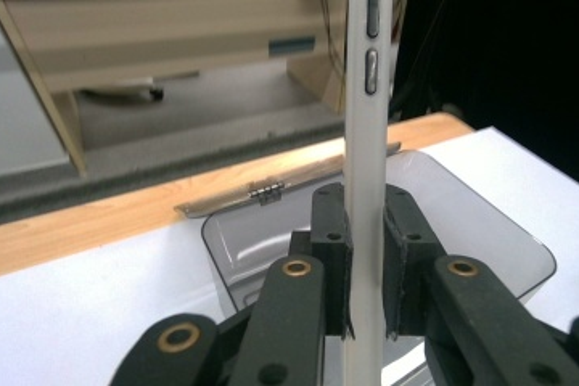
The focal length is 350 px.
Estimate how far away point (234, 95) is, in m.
1.799
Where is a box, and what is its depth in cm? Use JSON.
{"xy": [465, 234], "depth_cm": 33.0}
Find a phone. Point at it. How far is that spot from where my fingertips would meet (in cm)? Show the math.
Where the fingertips would meet: at (355, 213), depth ≈ 11.2 cm
Phone: at (365, 161), depth ≈ 9.4 cm
Forward = object depth - fingertip depth = 9.4 - 11.2 = -1.8 cm
Right of the fingertips ≈ 0.1 cm
Down from the fingertips ≈ -1.5 cm
Distance = √(forward² + right² + down²) = √((-1.8)² + 0.1² + (-1.5)²) = 2.3 cm
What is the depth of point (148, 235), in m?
0.366
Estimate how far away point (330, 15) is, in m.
1.392
